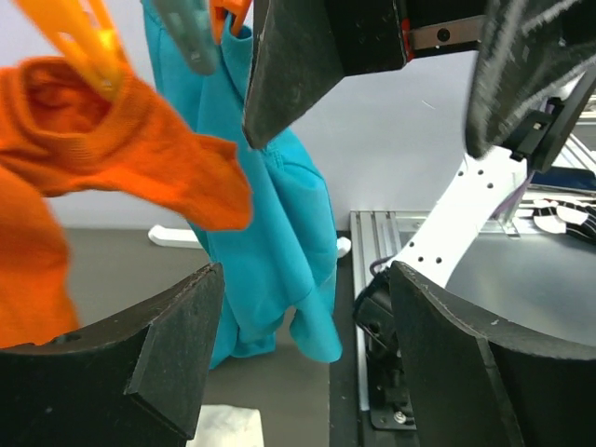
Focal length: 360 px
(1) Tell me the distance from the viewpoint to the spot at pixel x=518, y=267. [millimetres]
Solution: 619 millimetres.
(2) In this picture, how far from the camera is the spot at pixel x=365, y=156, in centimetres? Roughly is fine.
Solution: 66 centimetres.
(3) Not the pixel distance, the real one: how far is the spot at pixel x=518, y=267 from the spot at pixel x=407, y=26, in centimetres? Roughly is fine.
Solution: 57 centimetres.
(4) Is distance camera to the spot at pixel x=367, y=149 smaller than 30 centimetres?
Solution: No.
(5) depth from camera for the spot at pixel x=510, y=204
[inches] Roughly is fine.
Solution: 27 inches.
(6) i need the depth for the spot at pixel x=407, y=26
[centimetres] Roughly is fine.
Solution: 18 centimetres.
